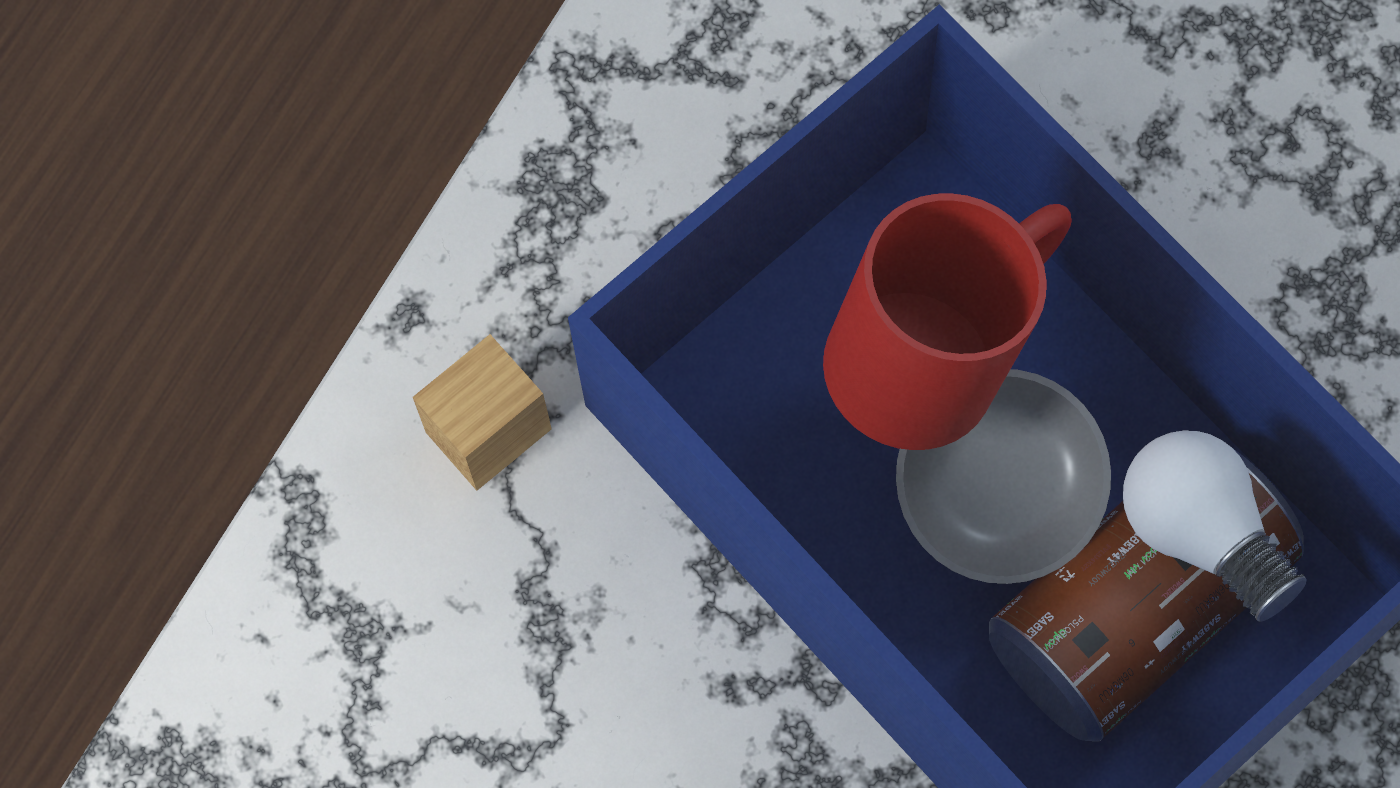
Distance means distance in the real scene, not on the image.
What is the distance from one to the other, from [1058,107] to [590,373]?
0.257m

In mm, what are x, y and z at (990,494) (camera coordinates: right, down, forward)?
(119, 41, 1305)

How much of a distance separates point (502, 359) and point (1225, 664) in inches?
12.88

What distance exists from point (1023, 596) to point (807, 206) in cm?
19.6

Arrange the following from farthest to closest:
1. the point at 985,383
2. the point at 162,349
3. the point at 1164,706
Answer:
the point at 162,349 > the point at 1164,706 > the point at 985,383

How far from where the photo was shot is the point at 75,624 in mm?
2048

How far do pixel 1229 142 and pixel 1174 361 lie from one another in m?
0.116

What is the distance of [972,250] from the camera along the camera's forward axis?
4.100ft

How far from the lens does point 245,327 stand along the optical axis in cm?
210.5

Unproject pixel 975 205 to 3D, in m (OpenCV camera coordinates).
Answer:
(0.106, -0.072, 1.220)

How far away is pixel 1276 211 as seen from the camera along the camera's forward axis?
4.549 ft

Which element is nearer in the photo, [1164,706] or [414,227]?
[1164,706]

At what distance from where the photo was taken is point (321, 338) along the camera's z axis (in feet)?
6.896

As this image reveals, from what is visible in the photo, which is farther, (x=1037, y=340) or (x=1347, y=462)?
(x=1037, y=340)

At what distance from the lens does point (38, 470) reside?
2.080 metres

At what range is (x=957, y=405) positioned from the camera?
4.044ft

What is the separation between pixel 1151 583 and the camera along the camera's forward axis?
1268 mm

